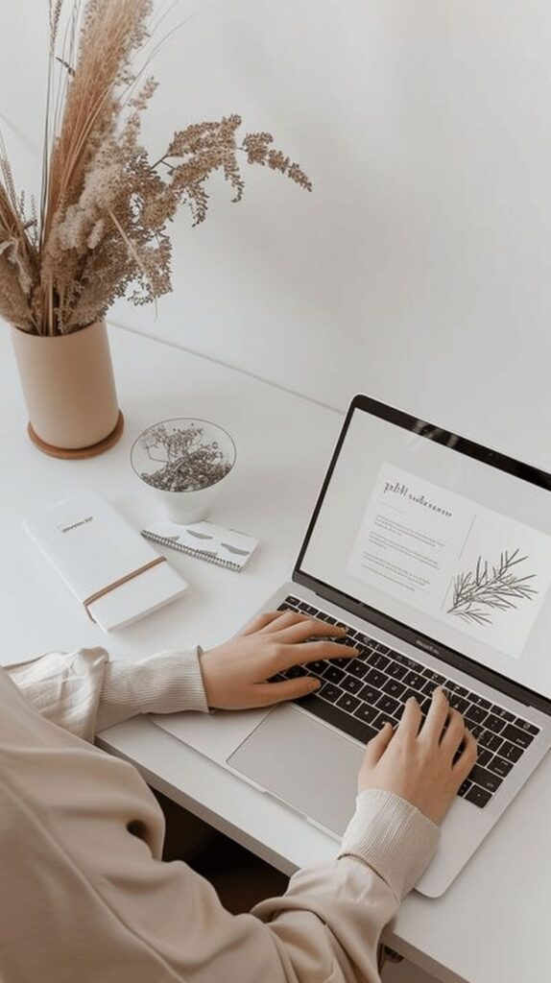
Question: In this picture, how far from the camera is the dried plant arrangement at (181, 458)? Reply in plain English.
Answer: Judging by eye, the dried plant arrangement at (181, 458) is 1.68 m from the camera.

Question: Guess how far the notepad with leaf print at (204, 541) is from the lens. Reply in plain English.
Answer: The camera is separated from the notepad with leaf print at (204, 541) by 1.64 m.

Question: How far does the camera sit from the ribbed cuff at (391, 838)? Reply in plain English.
Answer: The picture puts the ribbed cuff at (391, 838) at a depth of 1.35 m.

Question: What's the depth to point (272, 714)? Reply in plain English.
Answer: The depth at point (272, 714) is 1.48 m.

Question: Find the distance between the white notebook at (104, 561) and the camera. Reply in plain English.
Answer: In this image, the depth of the white notebook at (104, 561) is roughly 1.62 m.

Question: Estimate the camera's range to the beige ceramic vase at (69, 391). Reply in plain English.
Answer: The distance from the camera to the beige ceramic vase at (69, 391) is 1.70 m.

Question: closest to cam between point (329, 179) and point (47, 775)? Reply in plain English.
Answer: Of the two, point (329, 179) and point (47, 775), the one nearest the camera is point (47, 775).

